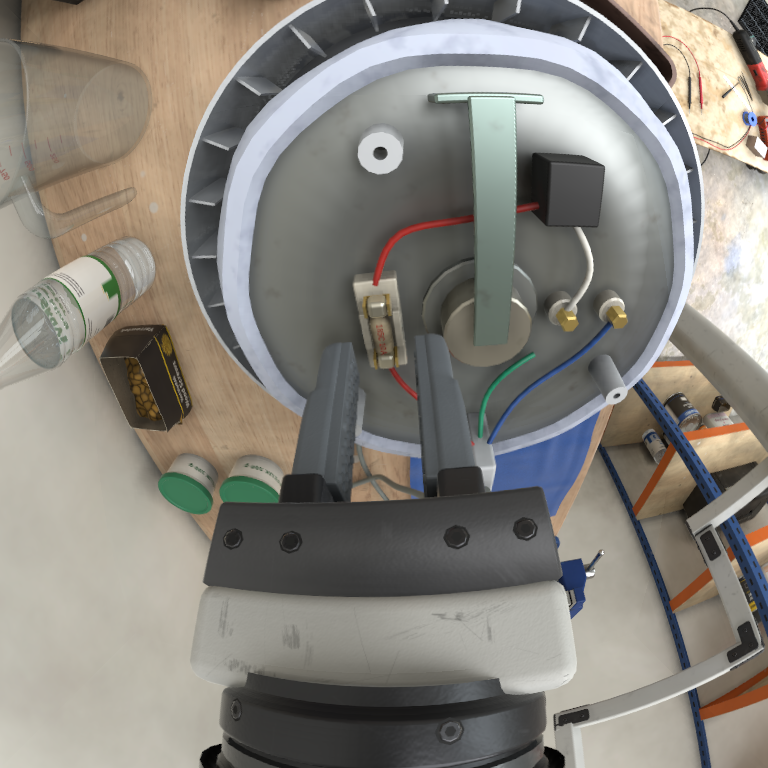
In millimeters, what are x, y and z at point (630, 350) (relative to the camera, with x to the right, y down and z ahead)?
(123, -17, 156)

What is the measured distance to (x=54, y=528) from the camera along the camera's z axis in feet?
0.86

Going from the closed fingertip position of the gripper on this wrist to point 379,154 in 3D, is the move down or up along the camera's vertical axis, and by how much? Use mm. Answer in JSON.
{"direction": "up", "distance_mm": 56}

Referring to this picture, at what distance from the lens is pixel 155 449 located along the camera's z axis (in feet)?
1.46

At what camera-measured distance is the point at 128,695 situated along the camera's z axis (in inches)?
11.01

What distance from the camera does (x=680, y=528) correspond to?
108.0 cm

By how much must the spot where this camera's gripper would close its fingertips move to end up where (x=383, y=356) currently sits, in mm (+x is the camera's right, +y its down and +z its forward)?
(-1, -1, 15)

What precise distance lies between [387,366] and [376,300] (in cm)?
3.0

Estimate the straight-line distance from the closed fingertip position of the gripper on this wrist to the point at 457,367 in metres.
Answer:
0.05

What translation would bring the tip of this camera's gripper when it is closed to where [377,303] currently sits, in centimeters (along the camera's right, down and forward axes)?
(-0.3, -1.8, -0.3)

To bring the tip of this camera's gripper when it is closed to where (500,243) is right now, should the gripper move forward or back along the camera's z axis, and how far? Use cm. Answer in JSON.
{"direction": "back", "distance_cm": 2.8}

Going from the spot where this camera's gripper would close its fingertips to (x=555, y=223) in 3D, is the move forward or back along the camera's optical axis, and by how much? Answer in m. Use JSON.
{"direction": "back", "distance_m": 0.030}

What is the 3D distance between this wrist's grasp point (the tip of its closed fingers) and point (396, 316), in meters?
0.02

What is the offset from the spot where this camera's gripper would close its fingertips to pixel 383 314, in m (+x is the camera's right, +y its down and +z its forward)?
(-0.001, -0.015, 0.000)

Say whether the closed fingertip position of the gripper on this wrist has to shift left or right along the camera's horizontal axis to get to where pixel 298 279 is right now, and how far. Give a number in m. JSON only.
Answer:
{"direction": "left", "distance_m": 0.033}

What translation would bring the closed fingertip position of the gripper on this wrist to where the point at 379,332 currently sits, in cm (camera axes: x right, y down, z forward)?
(-0.2, -0.9, 0.5)

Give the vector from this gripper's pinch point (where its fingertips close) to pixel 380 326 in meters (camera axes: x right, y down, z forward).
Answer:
(-0.002, -0.011, 0.003)

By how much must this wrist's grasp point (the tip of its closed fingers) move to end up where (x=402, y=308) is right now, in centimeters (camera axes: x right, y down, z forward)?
(0.7, -2.0, 1.6)
